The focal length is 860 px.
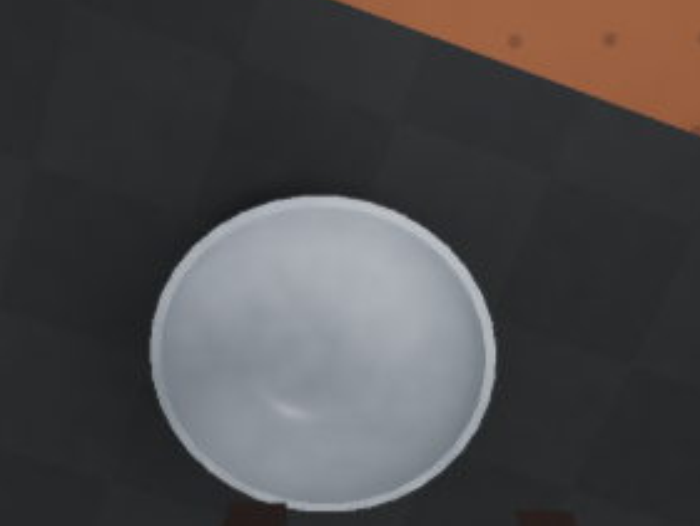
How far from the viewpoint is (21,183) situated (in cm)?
28.2

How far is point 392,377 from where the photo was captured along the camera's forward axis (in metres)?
0.295

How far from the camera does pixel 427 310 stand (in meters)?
0.284

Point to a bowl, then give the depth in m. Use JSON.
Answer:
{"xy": [322, 352], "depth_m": 0.293}

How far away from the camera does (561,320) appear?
0.290 metres

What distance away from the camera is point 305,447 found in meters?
0.297

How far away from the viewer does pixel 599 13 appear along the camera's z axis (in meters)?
0.258

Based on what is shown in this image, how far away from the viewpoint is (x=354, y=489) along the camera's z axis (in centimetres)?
28.7
